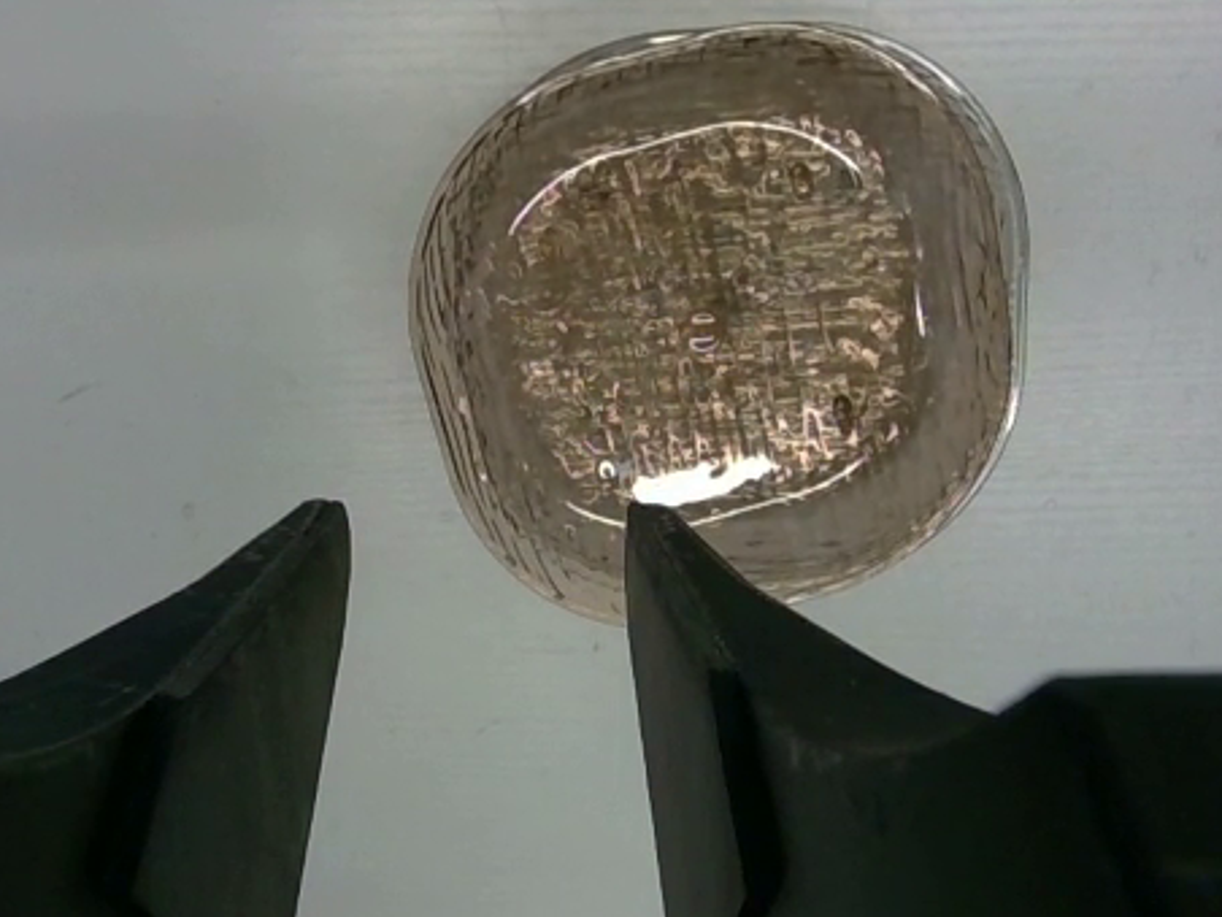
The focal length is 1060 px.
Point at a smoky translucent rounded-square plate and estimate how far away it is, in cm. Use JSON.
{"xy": [717, 282], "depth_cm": 27.7}
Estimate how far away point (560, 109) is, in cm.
25.5
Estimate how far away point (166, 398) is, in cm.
30.6
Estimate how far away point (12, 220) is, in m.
0.29
